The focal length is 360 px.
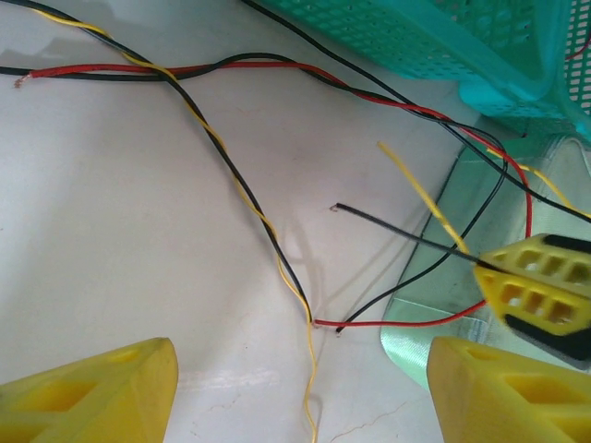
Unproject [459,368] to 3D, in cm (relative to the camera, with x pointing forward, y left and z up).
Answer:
(7.7, -3.5, -3.2)

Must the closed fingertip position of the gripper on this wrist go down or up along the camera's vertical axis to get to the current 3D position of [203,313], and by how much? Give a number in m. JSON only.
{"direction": "down", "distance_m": 0.024}

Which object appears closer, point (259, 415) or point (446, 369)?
point (446, 369)

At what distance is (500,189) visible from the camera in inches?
12.34

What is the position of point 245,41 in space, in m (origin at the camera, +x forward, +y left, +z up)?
(0.234, 0.033, 0.116)

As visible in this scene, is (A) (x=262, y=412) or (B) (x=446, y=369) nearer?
(B) (x=446, y=369)

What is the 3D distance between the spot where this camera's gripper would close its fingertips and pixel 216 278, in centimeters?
14.9

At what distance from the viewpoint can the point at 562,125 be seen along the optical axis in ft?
1.05

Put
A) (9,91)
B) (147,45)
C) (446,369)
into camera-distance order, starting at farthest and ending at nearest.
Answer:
1. (147,45)
2. (9,91)
3. (446,369)

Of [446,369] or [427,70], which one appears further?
[427,70]

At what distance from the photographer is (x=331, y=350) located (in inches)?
11.52

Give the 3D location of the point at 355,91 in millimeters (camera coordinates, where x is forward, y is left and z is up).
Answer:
(285, -46, 102)

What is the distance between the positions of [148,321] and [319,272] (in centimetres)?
12.6

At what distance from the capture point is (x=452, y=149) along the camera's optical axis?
14.56 inches

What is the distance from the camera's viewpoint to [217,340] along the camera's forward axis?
0.774 feet

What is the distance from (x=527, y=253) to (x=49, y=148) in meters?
0.25

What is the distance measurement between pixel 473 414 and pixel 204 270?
18.2 cm

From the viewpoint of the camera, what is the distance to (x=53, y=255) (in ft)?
0.60

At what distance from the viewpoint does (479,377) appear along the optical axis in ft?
0.23

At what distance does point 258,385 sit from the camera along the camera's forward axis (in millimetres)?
255

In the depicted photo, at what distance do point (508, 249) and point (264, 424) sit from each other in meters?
0.20

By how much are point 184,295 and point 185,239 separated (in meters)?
0.04

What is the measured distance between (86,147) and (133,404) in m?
0.16

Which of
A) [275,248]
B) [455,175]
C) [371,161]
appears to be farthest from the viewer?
[455,175]

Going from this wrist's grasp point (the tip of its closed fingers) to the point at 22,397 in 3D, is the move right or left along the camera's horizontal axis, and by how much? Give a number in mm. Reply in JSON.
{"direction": "left", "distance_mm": 51}

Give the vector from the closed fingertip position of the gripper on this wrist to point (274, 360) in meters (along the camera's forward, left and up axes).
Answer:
(0.168, 0.017, -0.066)

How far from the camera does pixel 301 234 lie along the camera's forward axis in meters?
0.27
